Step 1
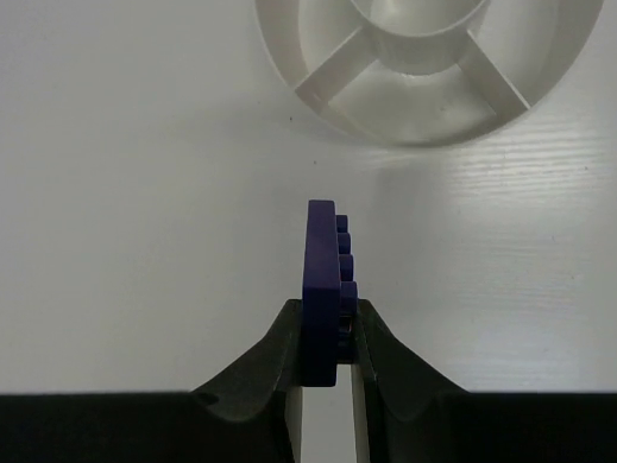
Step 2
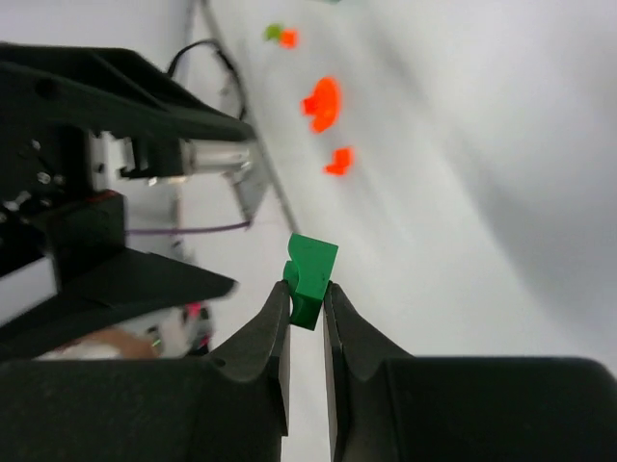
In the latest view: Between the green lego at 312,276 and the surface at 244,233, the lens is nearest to the green lego at 312,276.
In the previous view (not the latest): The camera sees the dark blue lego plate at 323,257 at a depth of 13 centimeters.
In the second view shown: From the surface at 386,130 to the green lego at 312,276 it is 21 centimeters.
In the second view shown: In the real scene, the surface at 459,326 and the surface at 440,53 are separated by 19 centimeters, point to point.
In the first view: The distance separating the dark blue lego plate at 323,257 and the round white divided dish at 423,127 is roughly 18 centimeters.
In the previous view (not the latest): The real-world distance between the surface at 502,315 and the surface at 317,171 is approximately 15 centimeters.
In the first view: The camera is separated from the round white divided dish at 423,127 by 28 centimeters.
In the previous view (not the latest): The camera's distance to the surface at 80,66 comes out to 34 centimeters.
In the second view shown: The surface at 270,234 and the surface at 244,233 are 10 centimeters apart.
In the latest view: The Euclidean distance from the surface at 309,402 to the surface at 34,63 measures 46 centimeters.
